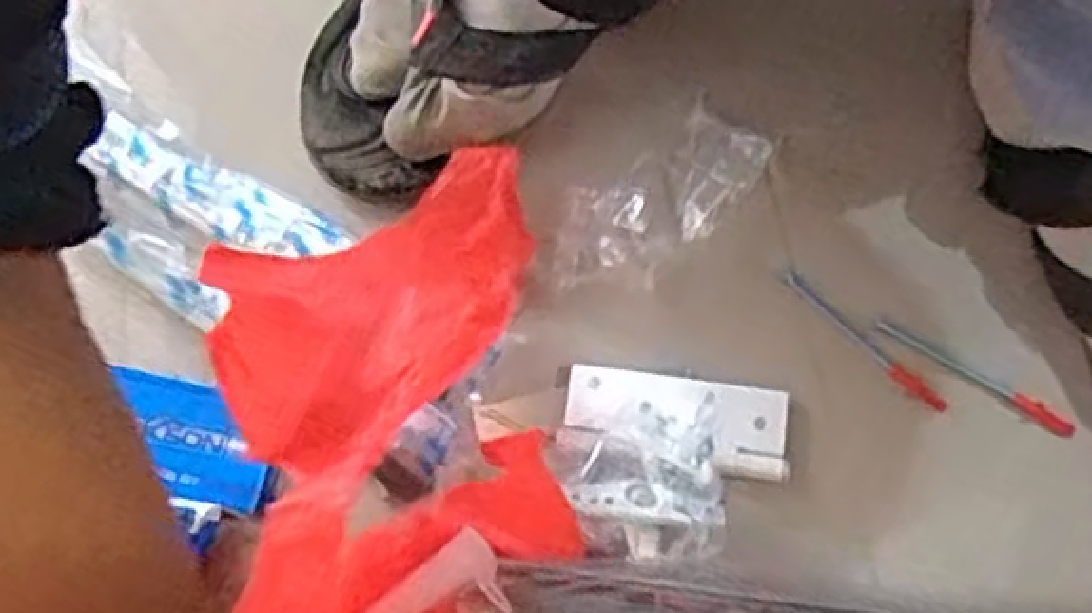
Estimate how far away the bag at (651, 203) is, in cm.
54.8
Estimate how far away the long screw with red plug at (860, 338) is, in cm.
53.5
